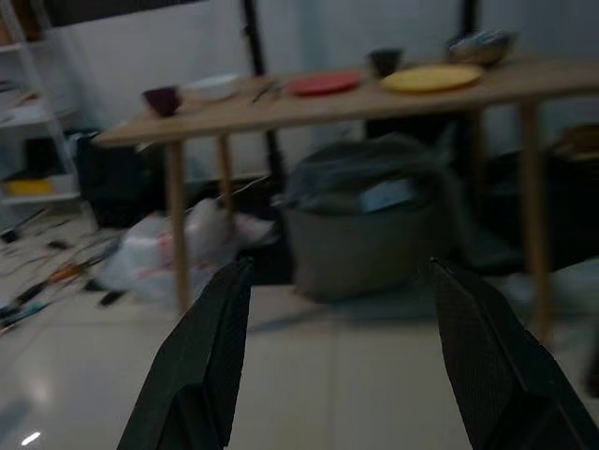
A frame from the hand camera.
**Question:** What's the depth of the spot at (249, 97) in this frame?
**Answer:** 99 centimeters

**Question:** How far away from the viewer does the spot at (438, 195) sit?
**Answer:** 106 centimeters

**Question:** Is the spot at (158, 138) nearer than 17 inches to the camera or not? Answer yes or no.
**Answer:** no

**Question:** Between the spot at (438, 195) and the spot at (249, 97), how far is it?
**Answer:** 58 centimeters

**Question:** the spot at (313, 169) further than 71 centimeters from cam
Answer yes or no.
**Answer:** yes

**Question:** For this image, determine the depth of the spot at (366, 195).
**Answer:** 100 centimeters

